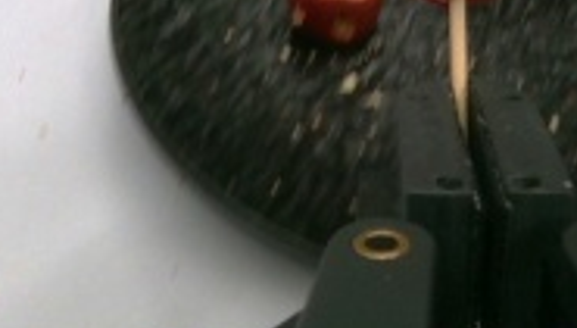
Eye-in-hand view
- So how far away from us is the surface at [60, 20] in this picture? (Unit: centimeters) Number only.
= 22.8
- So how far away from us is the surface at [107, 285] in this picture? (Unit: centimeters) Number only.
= 17.6
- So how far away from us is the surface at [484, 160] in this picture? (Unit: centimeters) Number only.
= 8.4
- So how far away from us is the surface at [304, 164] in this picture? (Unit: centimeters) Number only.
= 17.7
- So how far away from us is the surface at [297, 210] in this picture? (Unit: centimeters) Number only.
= 16.4
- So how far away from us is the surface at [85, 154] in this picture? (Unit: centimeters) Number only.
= 19.8
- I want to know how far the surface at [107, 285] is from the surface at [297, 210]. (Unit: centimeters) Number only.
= 5.1
